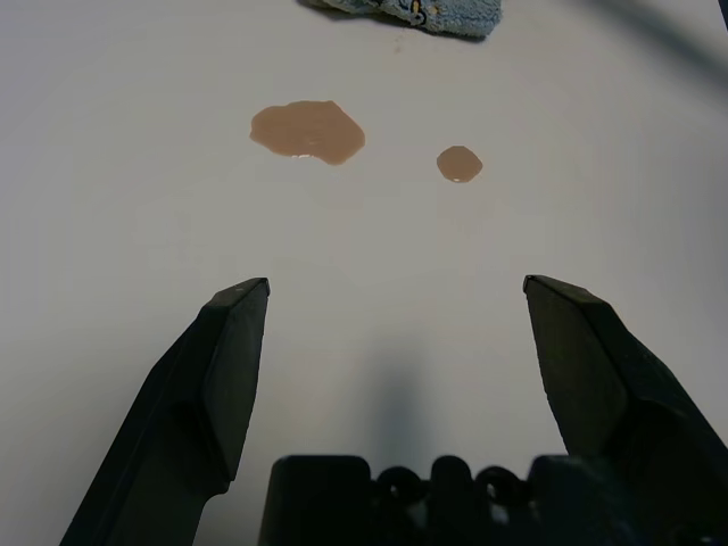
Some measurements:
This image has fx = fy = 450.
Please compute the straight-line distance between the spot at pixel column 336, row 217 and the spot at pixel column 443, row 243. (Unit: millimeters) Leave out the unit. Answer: 54
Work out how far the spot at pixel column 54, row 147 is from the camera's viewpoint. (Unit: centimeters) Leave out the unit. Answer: 20.5
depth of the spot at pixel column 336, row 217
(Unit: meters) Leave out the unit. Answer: 0.217
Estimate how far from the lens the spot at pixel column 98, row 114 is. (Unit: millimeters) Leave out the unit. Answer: 222
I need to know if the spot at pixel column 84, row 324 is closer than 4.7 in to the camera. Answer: nope
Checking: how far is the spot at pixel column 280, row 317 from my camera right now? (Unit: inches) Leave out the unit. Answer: 7.2
